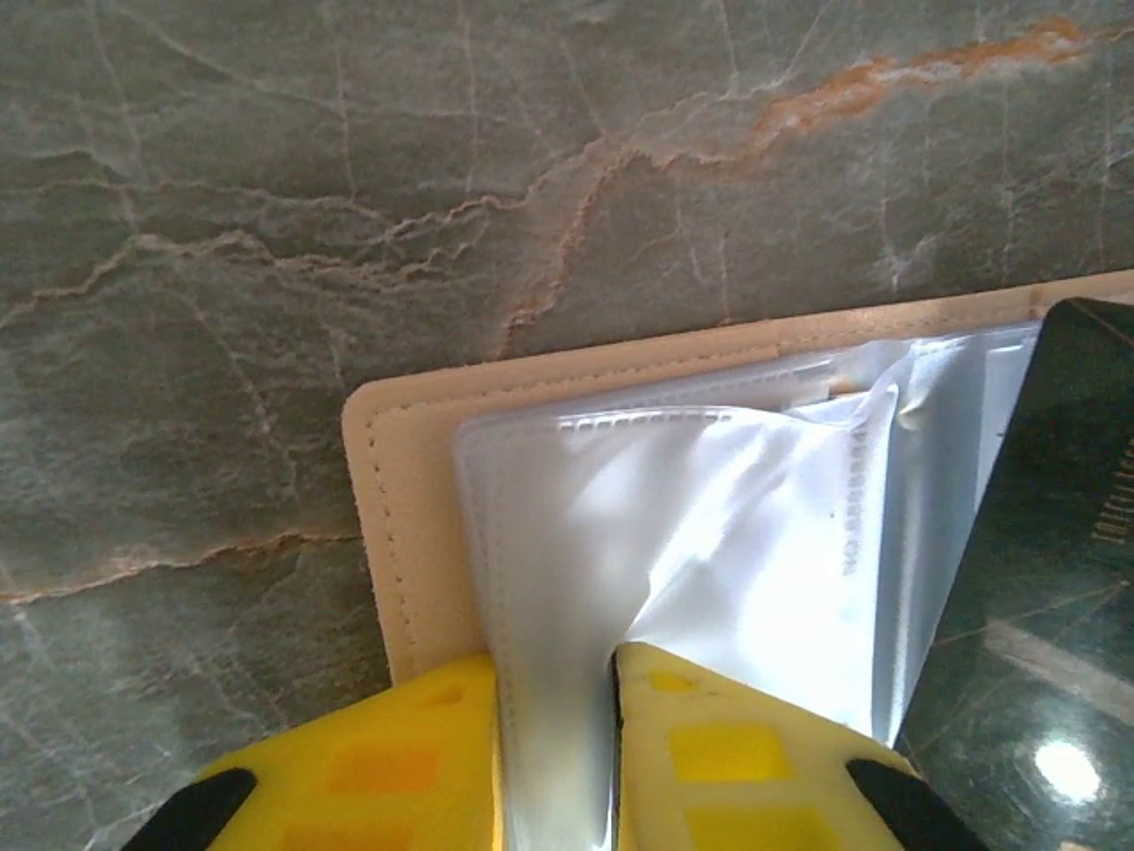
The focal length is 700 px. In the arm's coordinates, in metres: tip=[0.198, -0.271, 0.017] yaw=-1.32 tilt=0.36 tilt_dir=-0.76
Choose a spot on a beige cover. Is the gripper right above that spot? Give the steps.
Beige cover: pixel (399, 421)
Spot straight below the gripper: (565, 680)
Offset right in the picture ≈ -0.018 m
Offset up in the picture ≈ 0.037 m
Picture right, in the arm's axes = (cos(yaw), sin(yaw)) = (cos(-1.32), sin(-1.32)) = (0.248, -0.969)
Picture up, in the arm's axes = (-sin(yaw), cos(yaw)) = (0.969, 0.248)
Move = offset right × picture right + offset up × picture up = -0.018 × (0.248, -0.969) + 0.037 × (0.969, 0.248) = (0.031, 0.027) m
Target = tip + move = (0.198, -0.271) + (0.031, 0.027) = (0.229, -0.244) m
Length of the move = √(0.031² + 0.027²) = 0.041 m
Lined up (within 0.02 m)? 0.041 ≥ 0.02, so no
